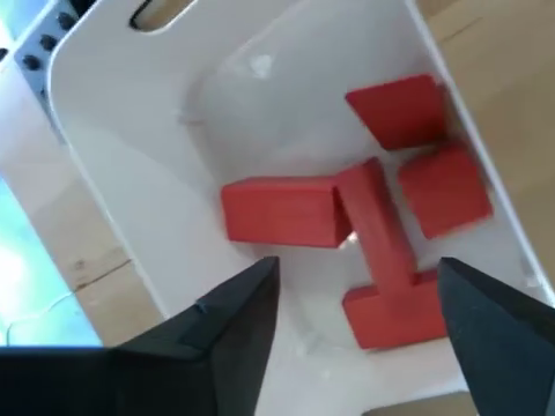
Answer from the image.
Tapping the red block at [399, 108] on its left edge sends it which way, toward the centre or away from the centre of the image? away from the centre
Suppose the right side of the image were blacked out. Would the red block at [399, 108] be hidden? yes
